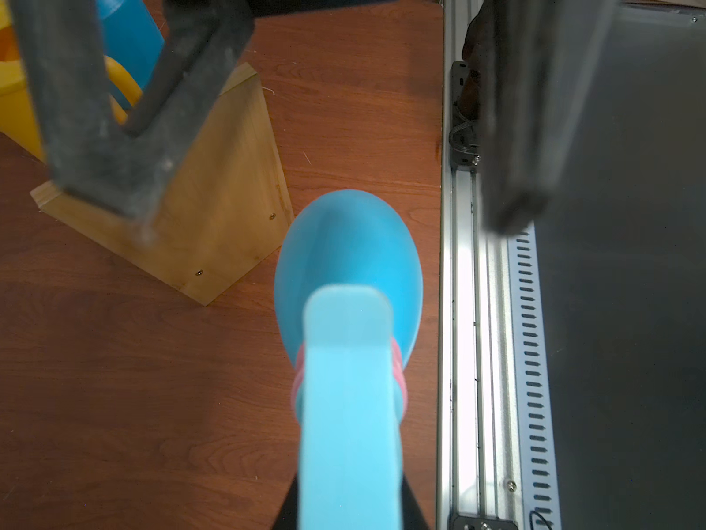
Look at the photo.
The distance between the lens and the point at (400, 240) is 131 millimetres.
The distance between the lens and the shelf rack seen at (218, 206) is 260 millimetres.
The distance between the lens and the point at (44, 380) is 336 millimetres.
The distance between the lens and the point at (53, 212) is 170 millimetres.
